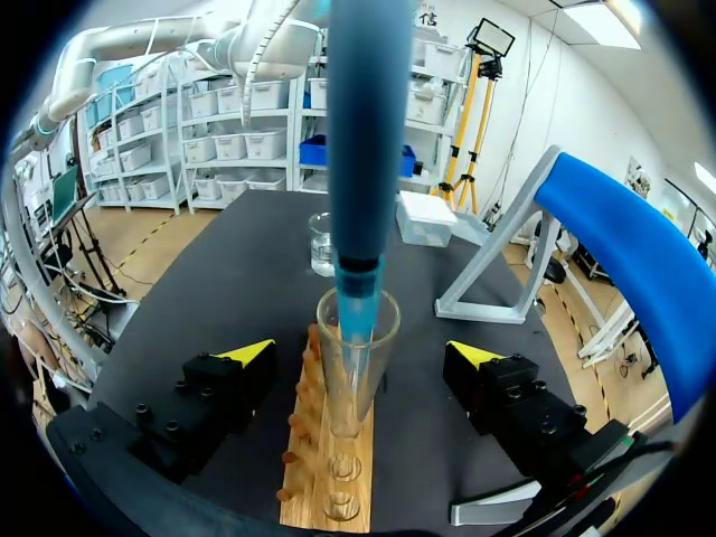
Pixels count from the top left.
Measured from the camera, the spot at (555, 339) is 4 ft away.
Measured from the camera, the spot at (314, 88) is 4 ft away.
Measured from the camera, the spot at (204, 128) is 6 ft away.
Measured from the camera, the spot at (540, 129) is 5 ft away.
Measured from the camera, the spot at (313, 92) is 4 ft away.
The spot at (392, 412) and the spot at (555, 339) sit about 6 ft from each other.
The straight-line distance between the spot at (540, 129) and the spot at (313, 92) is 7 ft.
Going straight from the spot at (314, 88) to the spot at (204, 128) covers 5 ft.
